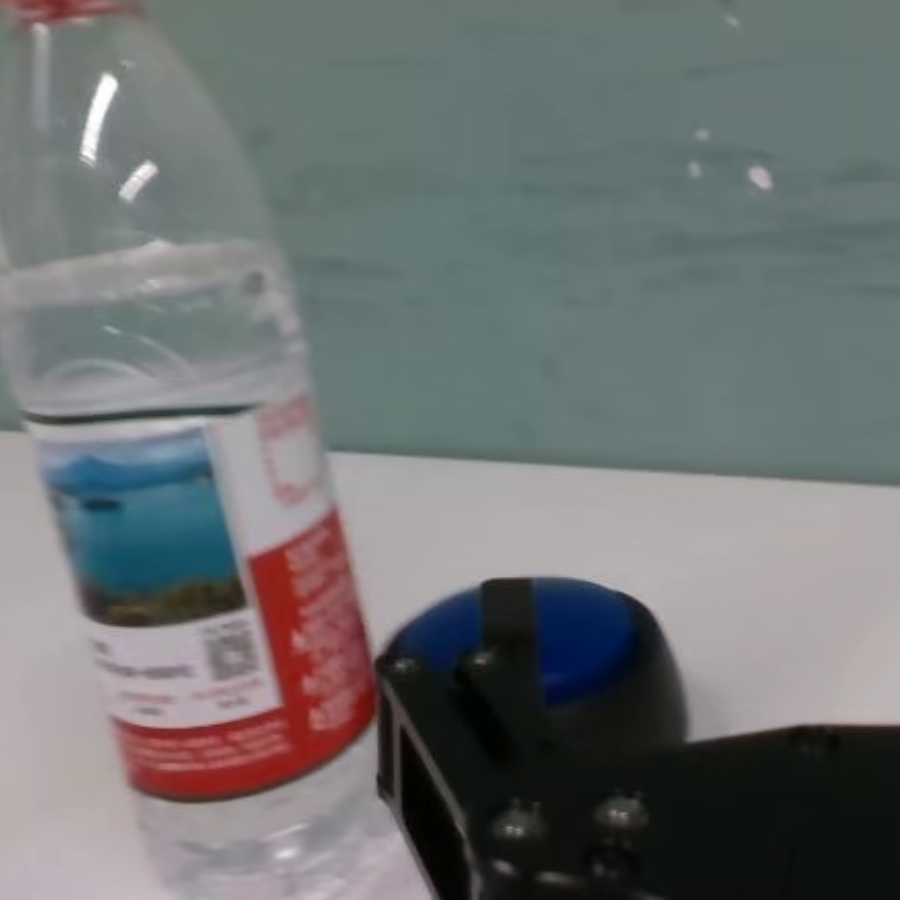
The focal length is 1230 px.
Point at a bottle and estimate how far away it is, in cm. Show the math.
Pixel: (147, 317)
Endpoints: (33, 439), (307, 370)
Size in the image = sqrt((307 - 33)**2 + (439 - 370)**2) = 283 px
Physical size ~ 5.9 cm
Distance = focal length * physical size / size in the image = 1230 * 5.9 / 283 = 25.6 cm
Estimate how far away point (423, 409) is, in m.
0.61
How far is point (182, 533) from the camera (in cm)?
25.5
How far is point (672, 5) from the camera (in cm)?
47.6
